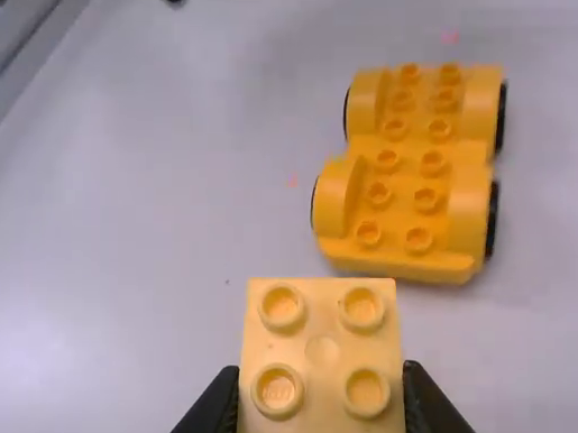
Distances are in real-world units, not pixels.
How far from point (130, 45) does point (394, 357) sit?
29.9cm

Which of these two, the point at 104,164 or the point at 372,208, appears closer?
the point at 372,208

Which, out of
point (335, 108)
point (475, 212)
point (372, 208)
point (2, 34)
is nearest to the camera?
point (475, 212)

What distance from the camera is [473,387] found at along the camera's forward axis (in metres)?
0.126

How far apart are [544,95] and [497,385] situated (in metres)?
0.125

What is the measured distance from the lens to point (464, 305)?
141 mm

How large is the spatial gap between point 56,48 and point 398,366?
1.171 ft

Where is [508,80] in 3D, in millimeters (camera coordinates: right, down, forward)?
(99, -61, 192)

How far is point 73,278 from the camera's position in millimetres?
200

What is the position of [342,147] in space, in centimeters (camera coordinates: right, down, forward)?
(2.4, -3.1, 19.8)

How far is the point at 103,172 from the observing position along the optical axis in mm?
239

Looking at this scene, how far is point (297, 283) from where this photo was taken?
9.4cm

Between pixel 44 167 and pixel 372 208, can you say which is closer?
pixel 372 208

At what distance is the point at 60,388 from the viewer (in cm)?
17.0

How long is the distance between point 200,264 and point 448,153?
0.349 ft

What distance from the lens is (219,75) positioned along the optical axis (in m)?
0.260

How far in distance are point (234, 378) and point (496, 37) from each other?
0.205 metres

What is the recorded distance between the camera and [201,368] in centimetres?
15.6

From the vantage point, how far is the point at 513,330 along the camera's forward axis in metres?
0.132

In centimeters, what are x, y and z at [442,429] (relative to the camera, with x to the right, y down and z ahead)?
(2.3, 3.2, 6.4)

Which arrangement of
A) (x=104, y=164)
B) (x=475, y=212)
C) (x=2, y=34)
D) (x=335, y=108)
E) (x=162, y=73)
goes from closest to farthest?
1. (x=475, y=212)
2. (x=335, y=108)
3. (x=104, y=164)
4. (x=162, y=73)
5. (x=2, y=34)

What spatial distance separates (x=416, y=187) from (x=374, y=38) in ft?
0.412

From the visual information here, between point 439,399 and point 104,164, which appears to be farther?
point 104,164
